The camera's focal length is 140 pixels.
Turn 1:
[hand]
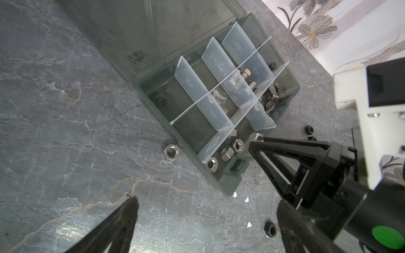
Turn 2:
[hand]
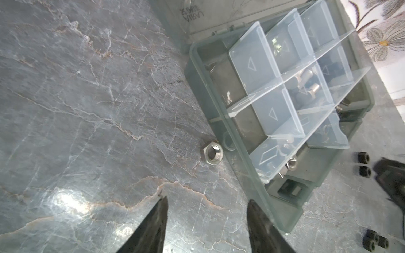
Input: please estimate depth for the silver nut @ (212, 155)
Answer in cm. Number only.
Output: 16.9
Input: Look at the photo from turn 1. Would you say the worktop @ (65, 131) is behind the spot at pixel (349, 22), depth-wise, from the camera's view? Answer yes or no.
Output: no
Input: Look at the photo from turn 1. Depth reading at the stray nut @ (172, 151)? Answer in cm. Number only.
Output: 23.0
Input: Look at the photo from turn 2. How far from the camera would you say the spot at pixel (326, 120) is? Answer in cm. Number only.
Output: 20.0
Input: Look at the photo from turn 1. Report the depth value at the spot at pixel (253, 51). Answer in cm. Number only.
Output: 28.0
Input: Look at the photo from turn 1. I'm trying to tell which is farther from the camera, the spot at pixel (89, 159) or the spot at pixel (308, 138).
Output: spot at pixel (308, 138)
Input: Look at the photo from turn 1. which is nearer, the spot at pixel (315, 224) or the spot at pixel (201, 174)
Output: spot at pixel (315, 224)
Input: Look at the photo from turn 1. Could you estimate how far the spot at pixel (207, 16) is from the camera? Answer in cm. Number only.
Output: 31.3
